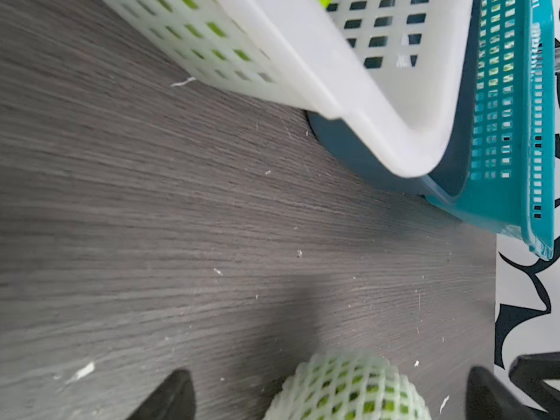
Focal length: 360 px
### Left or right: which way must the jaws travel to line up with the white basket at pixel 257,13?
Left.

